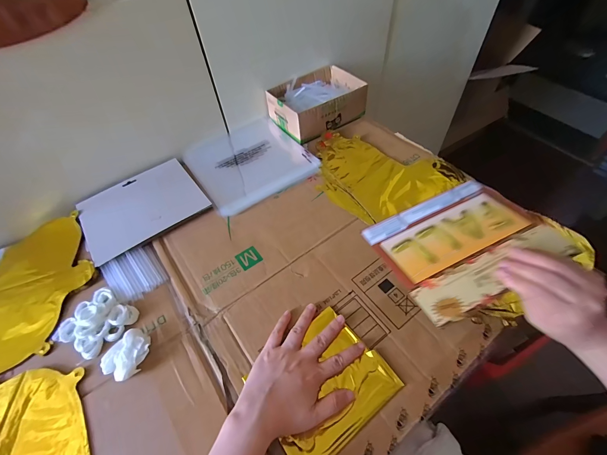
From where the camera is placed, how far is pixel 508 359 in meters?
0.574

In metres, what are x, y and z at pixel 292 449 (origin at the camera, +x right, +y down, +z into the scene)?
(-0.012, 0.235, 0.306)

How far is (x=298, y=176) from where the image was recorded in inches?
22.05

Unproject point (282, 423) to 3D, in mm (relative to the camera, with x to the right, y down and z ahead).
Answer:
(-21, 198, 292)

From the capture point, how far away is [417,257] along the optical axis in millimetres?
355

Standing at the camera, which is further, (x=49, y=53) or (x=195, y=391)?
(x=49, y=53)

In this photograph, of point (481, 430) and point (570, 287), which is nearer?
point (570, 287)

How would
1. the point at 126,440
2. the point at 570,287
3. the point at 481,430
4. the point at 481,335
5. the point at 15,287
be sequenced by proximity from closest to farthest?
the point at 570,287 < the point at 126,440 < the point at 481,335 < the point at 15,287 < the point at 481,430

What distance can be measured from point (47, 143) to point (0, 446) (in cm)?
44.8

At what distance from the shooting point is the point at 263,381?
0.317 metres

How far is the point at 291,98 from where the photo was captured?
627 millimetres

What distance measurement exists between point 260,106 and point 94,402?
0.627 m

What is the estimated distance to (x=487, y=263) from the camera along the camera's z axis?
32.8cm

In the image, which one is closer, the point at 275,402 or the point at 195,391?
the point at 275,402

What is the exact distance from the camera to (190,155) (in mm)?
616

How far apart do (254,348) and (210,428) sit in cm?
9.2

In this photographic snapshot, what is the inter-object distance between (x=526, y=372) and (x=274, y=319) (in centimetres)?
129.1

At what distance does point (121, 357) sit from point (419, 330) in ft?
1.209

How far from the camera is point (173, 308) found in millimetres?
409

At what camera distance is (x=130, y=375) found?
1.141 ft

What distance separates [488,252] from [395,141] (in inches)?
13.34

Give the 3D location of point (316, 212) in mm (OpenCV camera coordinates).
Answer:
(22, -26, 501)

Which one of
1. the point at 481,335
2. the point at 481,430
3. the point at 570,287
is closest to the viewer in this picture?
the point at 570,287
